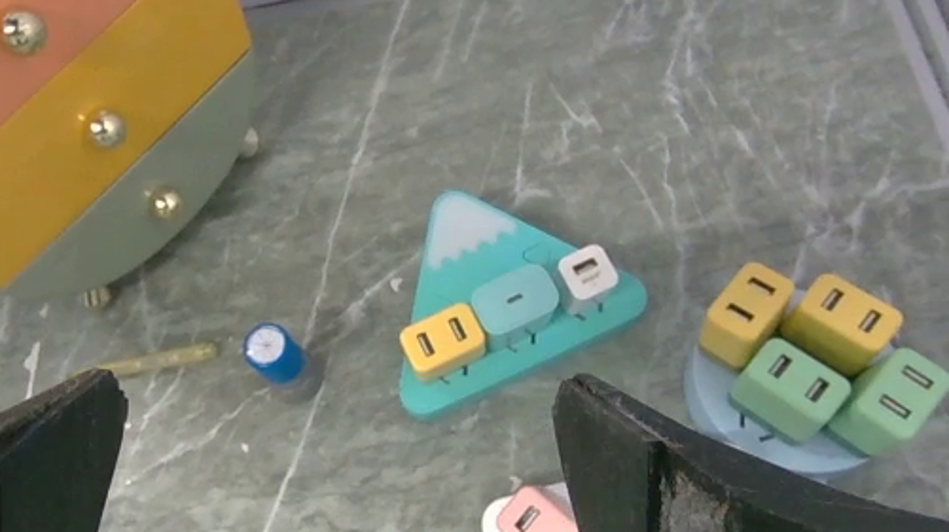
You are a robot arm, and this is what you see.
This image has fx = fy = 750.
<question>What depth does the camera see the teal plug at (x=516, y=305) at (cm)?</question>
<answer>approx. 38.1 cm</answer>
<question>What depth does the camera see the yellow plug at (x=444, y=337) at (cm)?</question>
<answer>approx. 37.9 cm</answer>
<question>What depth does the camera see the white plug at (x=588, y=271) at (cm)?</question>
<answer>approx. 38.8 cm</answer>
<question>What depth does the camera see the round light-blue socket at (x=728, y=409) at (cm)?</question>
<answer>approx. 38.1 cm</answer>
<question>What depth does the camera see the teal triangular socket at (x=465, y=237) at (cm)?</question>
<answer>approx. 43.8 cm</answer>
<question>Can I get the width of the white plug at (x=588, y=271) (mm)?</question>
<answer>approx. 28 mm</answer>
